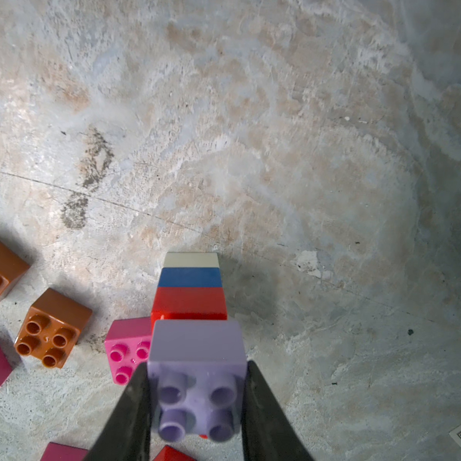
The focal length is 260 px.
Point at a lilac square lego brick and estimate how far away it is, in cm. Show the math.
Location: (196, 367)
Edge pixels: (150, 381), (244, 381)
Size in pixels = 244 - 150 = 94 px
Physical size ~ 3.0 cm
Depth = focal length * physical size / size in pixels = 260 * 3.0 / 94 = 8.3 cm
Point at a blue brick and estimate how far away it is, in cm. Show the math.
Location: (196, 277)
Edge pixels: (160, 277), (220, 277)
Size in pixels = 220 - 160 = 60 px
Physical size ~ 3.1 cm
Depth = focal length * physical size / size in pixels = 260 * 3.1 / 60 = 13.4 cm
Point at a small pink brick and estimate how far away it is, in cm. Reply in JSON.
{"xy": [127, 341], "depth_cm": 15.5}
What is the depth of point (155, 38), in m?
0.125
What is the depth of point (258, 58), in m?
0.128
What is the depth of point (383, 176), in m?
0.145
